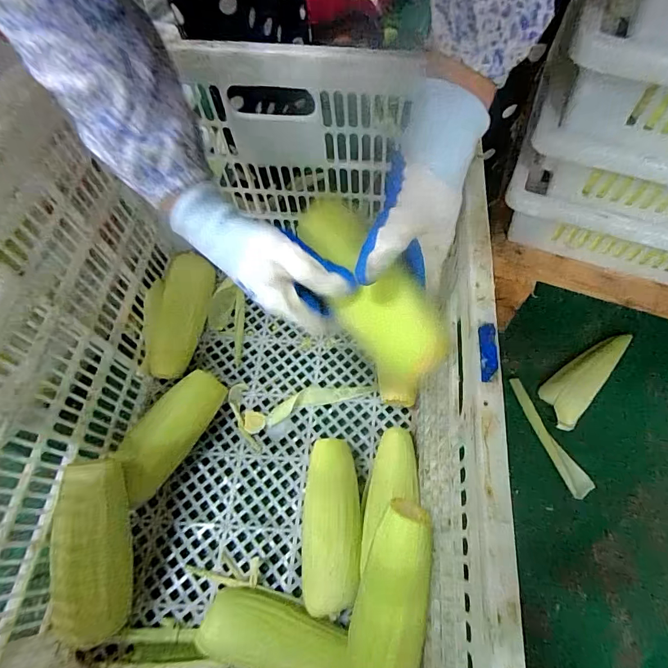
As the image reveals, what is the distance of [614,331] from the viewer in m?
0.588

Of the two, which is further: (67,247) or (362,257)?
(67,247)

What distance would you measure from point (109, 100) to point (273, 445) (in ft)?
1.309

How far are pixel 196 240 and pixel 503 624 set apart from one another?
33.0cm

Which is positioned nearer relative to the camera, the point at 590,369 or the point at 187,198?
the point at 187,198

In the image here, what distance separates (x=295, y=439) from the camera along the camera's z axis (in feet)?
1.761

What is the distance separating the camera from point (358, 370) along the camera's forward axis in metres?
0.578

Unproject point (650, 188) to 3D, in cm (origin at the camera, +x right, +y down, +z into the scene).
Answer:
(31.3, -14.3, 36.8)

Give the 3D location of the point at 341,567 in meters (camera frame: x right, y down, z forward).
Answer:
(0.010, 0.248, 0.400)

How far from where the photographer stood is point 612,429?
0.564 metres

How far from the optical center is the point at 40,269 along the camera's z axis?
1.372 ft

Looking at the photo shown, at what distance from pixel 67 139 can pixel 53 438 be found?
30.9cm

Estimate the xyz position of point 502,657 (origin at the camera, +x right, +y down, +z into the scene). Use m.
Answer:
(0.080, 0.153, 0.168)

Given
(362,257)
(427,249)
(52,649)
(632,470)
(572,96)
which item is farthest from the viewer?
(632,470)

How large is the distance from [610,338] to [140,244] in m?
0.706

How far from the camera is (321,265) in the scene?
310 millimetres

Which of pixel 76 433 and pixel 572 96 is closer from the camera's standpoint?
pixel 572 96

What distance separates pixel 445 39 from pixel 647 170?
0.244m

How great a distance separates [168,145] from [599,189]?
1.320 ft

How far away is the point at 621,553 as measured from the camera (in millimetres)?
473

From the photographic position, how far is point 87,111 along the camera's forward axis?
0.308m

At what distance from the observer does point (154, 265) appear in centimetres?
60.8

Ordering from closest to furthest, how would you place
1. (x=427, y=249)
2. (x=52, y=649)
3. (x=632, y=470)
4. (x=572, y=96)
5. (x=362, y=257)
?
(x=362, y=257), (x=427, y=249), (x=572, y=96), (x=52, y=649), (x=632, y=470)
